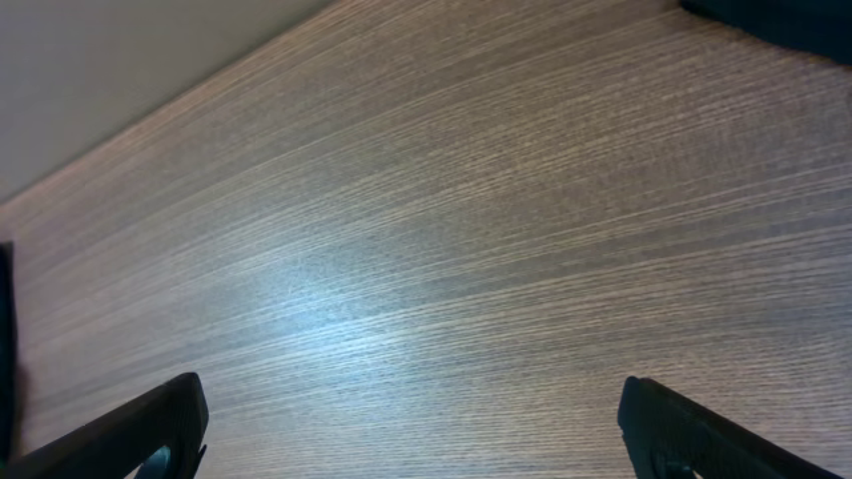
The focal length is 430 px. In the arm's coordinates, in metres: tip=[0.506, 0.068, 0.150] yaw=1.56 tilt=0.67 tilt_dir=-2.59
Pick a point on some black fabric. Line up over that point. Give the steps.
Black fabric: pixel (806, 25)
Where the gripper would land: (533, 334)
Gap right in the image ≈ 0.127 m
Gap up in the image ≈ 0.144 m
Image right, in the arm's axes = (cos(yaw), sin(yaw)) = (cos(1.56), sin(1.56)) = (0.011, 1.000)
Image up, in the arm's axes = (-sin(yaw), cos(yaw)) = (-1.000, 0.011)
Move = gap right × image right + gap up × image up = 0.127 × (0.011, 1.000) + 0.144 × (-1.000, 0.011) = (-0.143, 0.129) m
Target = tip + move = (0.506, 0.068) + (-0.143, 0.129) = (0.363, 0.197) m
Length of the move = √((-0.143)² + 0.129²) = 0.193 m
Lined up already (within 0.02 m)? 0.193 ≥ 0.02, so no
